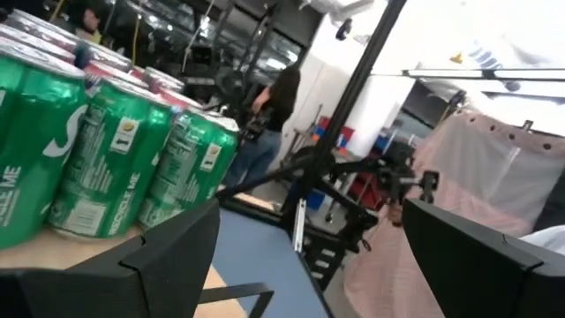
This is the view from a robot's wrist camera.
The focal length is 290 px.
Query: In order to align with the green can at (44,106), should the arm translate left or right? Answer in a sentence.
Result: It's left for the green can at (44,106).
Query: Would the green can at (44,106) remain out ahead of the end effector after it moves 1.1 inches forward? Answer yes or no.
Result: yes
